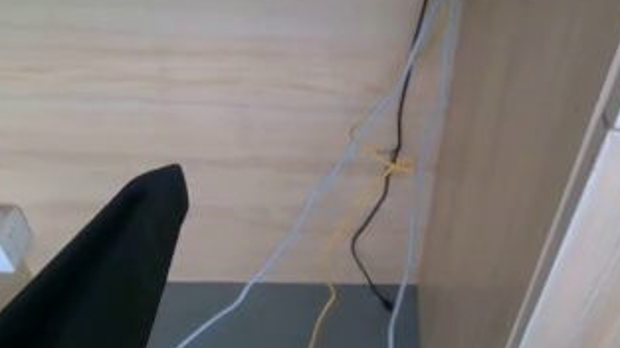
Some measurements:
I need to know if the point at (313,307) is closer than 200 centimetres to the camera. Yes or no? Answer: yes
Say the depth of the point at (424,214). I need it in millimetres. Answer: Somewhere near 1131 millimetres.
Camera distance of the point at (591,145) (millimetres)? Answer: About 408 millimetres from the camera.
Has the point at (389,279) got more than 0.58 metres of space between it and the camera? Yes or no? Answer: yes
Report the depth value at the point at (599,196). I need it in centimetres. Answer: Around 42.1 centimetres.
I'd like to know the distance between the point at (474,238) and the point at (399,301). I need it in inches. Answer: The distance is about 19.8 inches.
